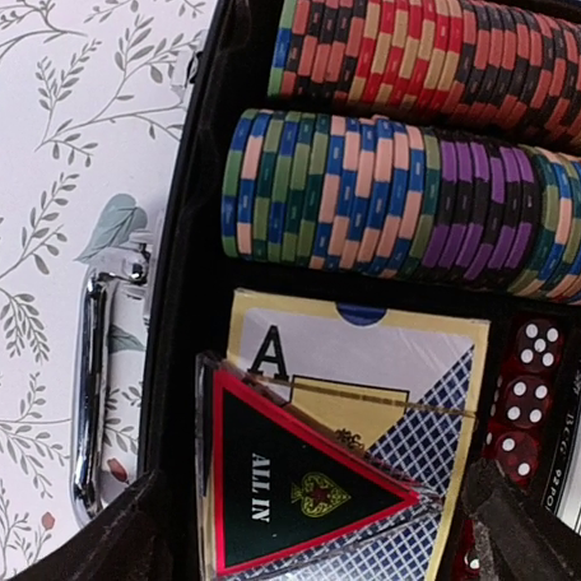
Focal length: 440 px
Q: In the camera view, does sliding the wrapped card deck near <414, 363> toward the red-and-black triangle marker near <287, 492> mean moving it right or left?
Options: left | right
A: left
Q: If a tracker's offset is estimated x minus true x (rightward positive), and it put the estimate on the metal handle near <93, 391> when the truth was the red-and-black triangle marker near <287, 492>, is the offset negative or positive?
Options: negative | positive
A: negative
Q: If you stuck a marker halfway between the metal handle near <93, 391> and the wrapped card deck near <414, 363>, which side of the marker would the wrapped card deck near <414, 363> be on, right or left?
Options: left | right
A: right
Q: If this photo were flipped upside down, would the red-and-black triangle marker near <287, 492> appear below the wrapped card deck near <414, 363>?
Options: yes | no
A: no
